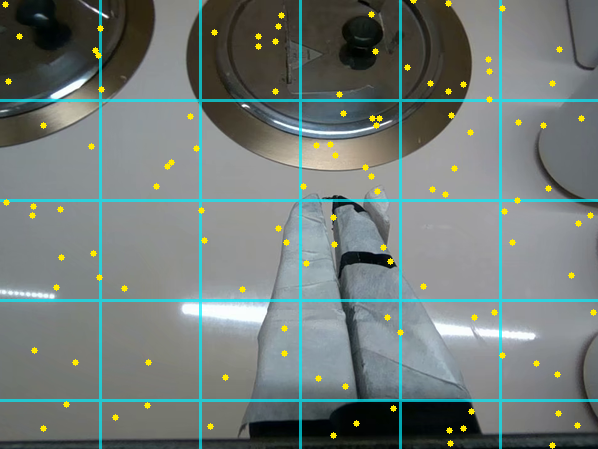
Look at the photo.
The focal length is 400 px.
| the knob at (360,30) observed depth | 15.5 inches |
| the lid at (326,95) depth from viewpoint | 15.3 inches |
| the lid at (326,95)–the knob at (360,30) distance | 2.9 inches |
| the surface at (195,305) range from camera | 12.5 inches |
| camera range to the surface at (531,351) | 12.1 inches |
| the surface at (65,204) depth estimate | 13.6 inches |
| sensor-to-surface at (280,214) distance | 13.7 inches |
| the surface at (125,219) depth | 13.5 inches |
